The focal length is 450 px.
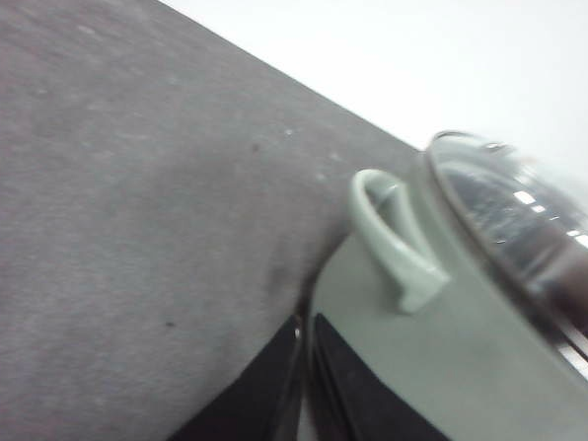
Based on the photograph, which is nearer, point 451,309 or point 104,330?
point 451,309

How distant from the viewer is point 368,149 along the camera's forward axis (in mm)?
642

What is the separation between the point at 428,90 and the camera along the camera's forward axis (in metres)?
0.71

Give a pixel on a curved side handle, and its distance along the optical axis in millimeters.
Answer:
[393,240], 185 millimeters

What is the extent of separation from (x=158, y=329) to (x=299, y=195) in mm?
222

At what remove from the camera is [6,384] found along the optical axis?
19.6 cm

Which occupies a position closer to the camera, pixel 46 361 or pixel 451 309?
pixel 451 309

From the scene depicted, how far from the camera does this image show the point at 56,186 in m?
0.30

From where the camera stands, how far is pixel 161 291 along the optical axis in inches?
10.74

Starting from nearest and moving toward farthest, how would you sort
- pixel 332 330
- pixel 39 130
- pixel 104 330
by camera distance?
pixel 332 330 → pixel 104 330 → pixel 39 130

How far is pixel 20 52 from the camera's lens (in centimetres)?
39.5

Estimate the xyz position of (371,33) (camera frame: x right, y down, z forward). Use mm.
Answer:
(116, -281, 668)

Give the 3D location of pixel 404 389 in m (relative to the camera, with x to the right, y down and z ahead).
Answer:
(0.049, 0.075, 0.199)

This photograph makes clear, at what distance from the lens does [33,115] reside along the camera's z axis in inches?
13.33

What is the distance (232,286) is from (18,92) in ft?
0.74

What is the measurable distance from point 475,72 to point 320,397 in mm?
698

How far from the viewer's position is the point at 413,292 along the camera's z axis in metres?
0.19

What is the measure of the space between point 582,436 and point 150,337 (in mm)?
201
